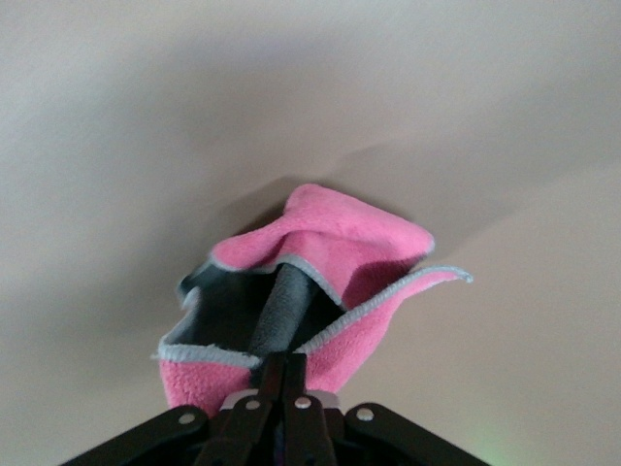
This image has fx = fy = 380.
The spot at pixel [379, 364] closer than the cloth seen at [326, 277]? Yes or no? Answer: no
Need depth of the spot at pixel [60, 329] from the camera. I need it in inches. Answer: 12.3 in, roughly.
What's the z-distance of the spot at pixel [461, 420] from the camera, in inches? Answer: It's roughly 15.0 in from the lens.
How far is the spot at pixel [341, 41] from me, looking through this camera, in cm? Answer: The camera is 20.7 cm from the spot at pixel [341, 41].
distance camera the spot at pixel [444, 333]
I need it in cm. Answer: Its depth is about 32.0 cm.
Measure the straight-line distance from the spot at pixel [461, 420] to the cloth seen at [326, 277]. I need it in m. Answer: Straight line: 0.284 m.
